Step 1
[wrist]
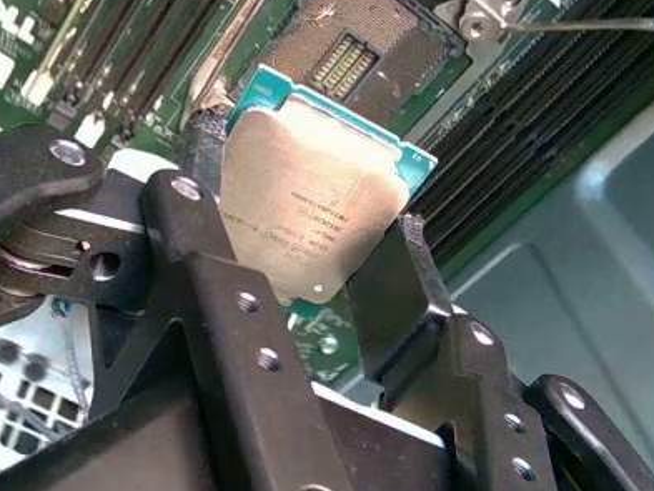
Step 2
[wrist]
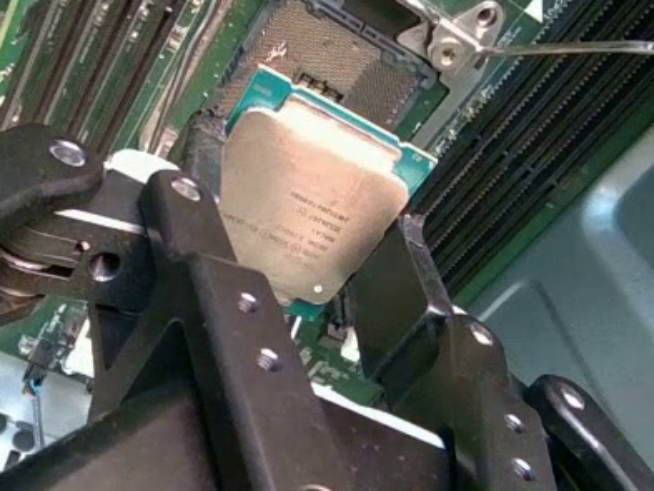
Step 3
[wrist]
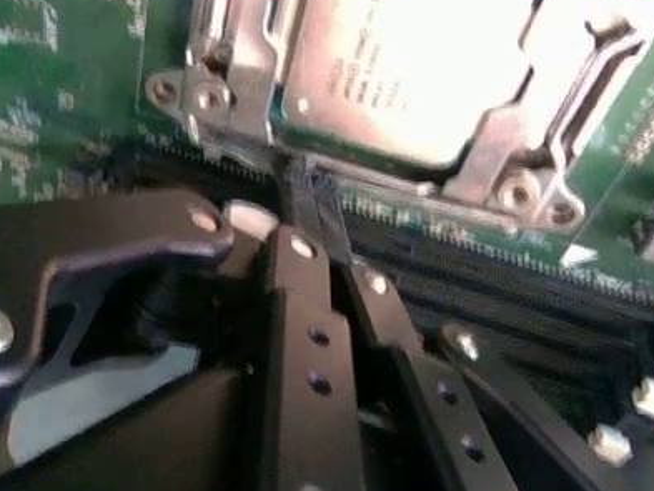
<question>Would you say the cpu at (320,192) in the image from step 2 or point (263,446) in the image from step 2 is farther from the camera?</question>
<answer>The more distant is the cpu at (320,192) in the image from step 2.</answer>
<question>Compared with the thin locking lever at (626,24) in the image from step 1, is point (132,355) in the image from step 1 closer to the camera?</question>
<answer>yes</answer>
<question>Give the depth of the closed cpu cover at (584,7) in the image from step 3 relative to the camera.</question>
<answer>5 in from the camera.</answer>
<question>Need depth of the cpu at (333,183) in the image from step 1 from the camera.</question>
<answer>Roughly 6 in from the viewpoint.</answer>
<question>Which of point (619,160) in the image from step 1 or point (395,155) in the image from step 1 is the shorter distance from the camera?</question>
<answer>Point (395,155) in the image from step 1 is nearer the lens.</answer>
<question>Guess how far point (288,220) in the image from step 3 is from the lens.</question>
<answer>Depth: 5 in.</answer>
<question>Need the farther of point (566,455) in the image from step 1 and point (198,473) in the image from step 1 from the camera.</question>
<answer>Point (566,455) in the image from step 1 is the more distant one.</answer>
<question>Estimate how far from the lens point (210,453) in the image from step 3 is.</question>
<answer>Estimated at 3 in.</answer>
